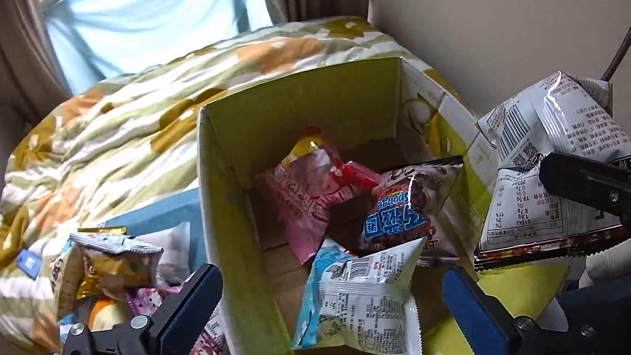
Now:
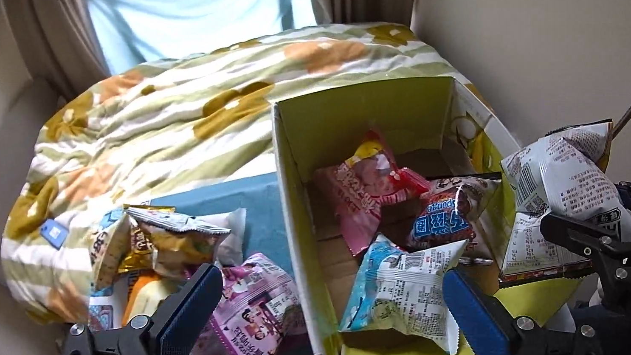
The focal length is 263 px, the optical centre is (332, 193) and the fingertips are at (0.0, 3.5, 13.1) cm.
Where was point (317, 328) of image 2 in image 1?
[245, 354]
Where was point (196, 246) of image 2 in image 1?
[132, 267]
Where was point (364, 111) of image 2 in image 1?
[304, 104]
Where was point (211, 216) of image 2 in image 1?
[157, 233]
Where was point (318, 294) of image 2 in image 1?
[265, 308]
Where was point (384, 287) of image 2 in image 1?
[327, 302]
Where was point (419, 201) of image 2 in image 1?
[370, 197]
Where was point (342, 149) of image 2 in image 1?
[283, 149]
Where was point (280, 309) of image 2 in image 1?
[218, 330]
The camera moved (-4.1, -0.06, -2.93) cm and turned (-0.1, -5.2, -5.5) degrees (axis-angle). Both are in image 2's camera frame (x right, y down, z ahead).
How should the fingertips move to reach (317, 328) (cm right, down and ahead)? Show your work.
Same point in image 1: (245, 354)
Lens distortion: too large to triangulate
Depth: about 16.5 cm
Right of the camera: about -1.0 cm
Down from the camera: about 9.4 cm
Offset = (right, down, depth) - fingertips = (-1.0, 9.4, 16.5) - (0.0, 3.5, 13.1) = (-1.0, 5.9, 3.4) cm
Between the fingers? no
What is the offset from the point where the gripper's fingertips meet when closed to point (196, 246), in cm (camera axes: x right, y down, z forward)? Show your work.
Same point in image 1: (132, 267)
Lens distortion: too large to triangulate
Depth: about 23.4 cm
Right of the camera: about -13.7 cm
Down from the camera: about 5.3 cm
Offset = (right, down, depth) - fingertips = (-13.7, 5.3, 23.4) - (0.0, 3.5, 13.1) = (-13.7, 1.8, 10.3) cm
Between the fingers? no
